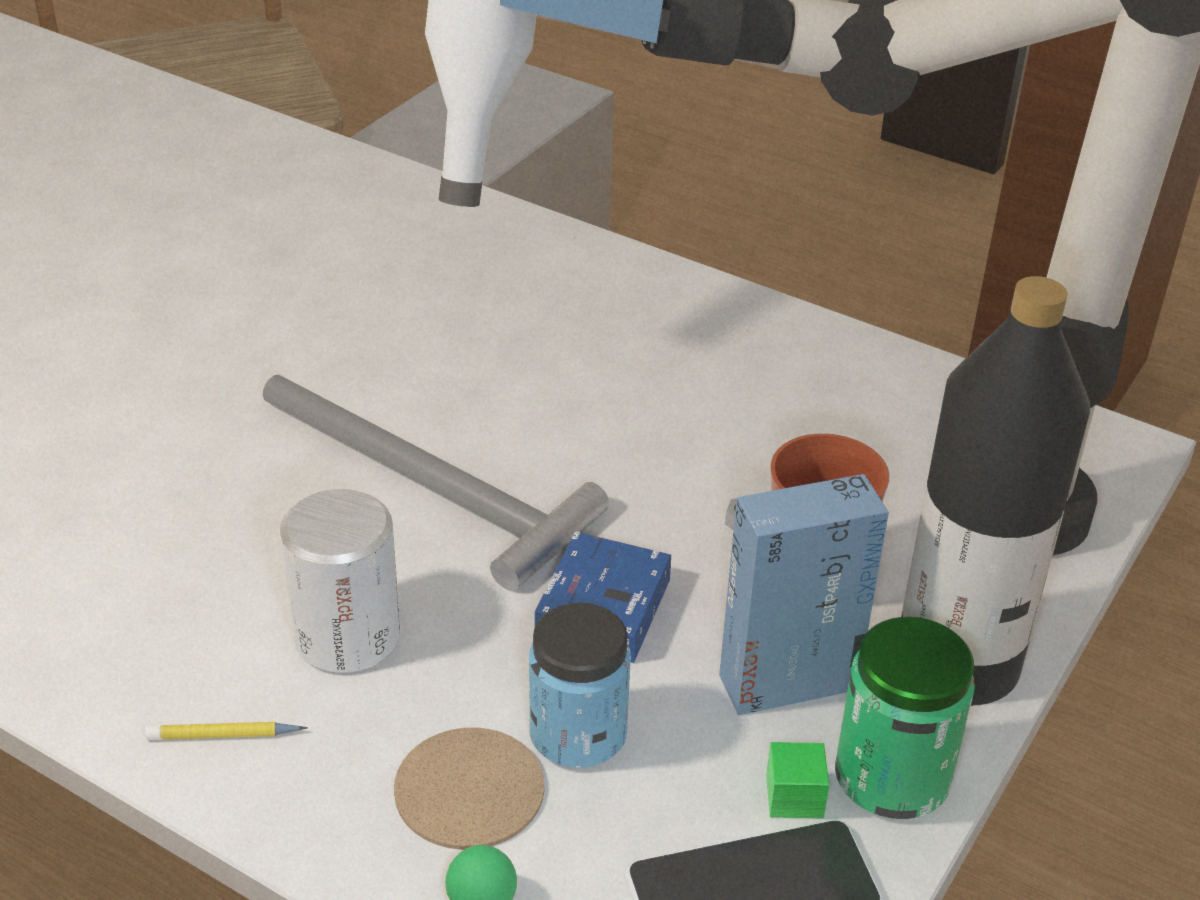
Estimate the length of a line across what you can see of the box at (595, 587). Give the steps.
Actual size ≈ 7.8 cm
Opposite edges: (554, 573), (656, 610)
Size in the image = √((656 − 554)² + (610 − 573)²) = 109 px
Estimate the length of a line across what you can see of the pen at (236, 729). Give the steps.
Actual size ≈ 10.5 cm
Opposite edges: (145, 732), (307, 727)
Size in the image = √((307 − 145)² + (732 − 727)²) = 162 px
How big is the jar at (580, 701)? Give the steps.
Actual size ≈ 10.8 cm
Opposite edges: (580, 603), (580, 767)
Size in the image = 767 − 603 = 164 px
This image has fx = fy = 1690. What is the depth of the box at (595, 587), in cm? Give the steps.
Depth = focal length × actual size / size in the image = 1690 × 7.8 / 109 = 120.9 cm
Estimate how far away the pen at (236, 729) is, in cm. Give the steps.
Depth = focal length × actual size / size in the image = 1690 × 10.5 / 162 = 109.5 cm
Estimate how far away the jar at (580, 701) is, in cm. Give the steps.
Depth = focal length × actual size / size in the image = 1690 × 10.8 / 164 = 111.3 cm
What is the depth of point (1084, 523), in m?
1.261
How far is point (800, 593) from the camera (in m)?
1.082
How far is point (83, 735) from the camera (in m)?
1.116
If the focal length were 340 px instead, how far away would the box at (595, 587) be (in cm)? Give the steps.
Depth = focal length × actual size / size in the image = 340 × 7.8 / 109 = 24.3 cm
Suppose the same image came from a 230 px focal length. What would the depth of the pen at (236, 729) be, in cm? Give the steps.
Depth = focal length × actual size / size in the image = 230 × 10.5 / 162 = 14.9 cm
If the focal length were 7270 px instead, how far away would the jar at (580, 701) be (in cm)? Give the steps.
Depth = focal length × actual size / size in the image = 7270 × 10.8 / 164 = 478.8 cm
